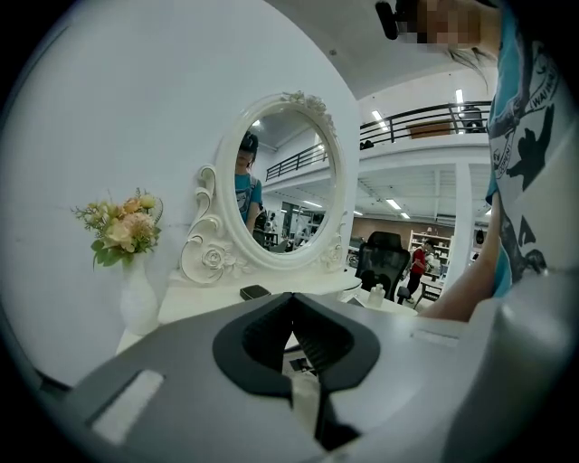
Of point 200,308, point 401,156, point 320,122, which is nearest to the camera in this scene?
point 200,308

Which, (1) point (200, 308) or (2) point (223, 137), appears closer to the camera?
(1) point (200, 308)

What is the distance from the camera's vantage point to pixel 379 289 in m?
0.515

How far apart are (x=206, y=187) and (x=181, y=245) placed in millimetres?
162

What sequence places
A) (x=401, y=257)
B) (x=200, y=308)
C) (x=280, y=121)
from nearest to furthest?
(x=200, y=308), (x=280, y=121), (x=401, y=257)

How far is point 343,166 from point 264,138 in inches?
14.86

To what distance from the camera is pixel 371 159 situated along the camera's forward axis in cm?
233.0

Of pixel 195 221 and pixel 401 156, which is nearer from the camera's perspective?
pixel 195 221

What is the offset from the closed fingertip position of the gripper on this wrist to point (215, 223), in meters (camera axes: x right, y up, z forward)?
(-0.201, 0.065, 0.215)

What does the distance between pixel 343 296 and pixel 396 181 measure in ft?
11.377

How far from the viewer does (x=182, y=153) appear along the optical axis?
10.60 inches

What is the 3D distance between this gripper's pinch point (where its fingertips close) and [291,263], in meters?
0.379

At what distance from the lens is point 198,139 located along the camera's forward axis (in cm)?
28.5

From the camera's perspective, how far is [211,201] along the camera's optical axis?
12.42 inches

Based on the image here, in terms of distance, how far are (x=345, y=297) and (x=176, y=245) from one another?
598 millimetres

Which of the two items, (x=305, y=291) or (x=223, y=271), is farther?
(x=305, y=291)

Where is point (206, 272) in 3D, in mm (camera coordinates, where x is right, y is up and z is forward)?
(-227, -120, 326)

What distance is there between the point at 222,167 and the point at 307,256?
420 mm

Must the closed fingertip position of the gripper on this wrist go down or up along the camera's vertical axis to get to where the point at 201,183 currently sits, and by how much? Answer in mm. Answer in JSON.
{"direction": "up", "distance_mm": 169}

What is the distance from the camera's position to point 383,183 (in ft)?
9.942

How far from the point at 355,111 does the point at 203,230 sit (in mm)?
1121

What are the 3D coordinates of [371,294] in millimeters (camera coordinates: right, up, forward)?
(363, -298, 530)

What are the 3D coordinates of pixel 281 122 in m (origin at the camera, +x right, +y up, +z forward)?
(-0.033, 0.388, 0.426)

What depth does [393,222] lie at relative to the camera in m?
4.954

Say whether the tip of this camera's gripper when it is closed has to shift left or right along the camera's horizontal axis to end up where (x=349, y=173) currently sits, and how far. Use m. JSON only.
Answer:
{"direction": "right", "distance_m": 0.305}

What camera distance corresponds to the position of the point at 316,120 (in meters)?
0.488

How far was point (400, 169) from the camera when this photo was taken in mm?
2008
